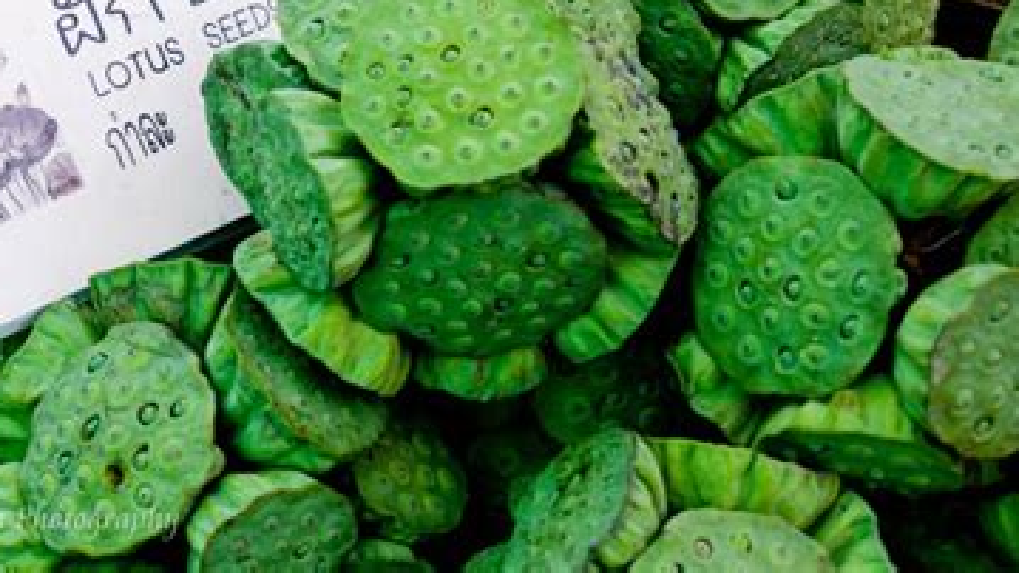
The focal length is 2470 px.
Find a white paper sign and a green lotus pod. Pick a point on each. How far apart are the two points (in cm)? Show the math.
White paper sign: at (78, 95), depth ~ 100.7 cm
Green lotus pod: at (481, 270), depth ~ 87.6 cm
Offset in the image plane ~ 17.0 cm
Depth offset = 100.7 - 87.6 = 13.1 cm
Distance = sqrt(offset in the image plane**2 + depth offset**2) = sqrt(17.0**2 + 13.1**2) = 21.5 cm
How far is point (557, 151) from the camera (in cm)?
87.9
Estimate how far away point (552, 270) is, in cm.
88.1
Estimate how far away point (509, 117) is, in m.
0.863
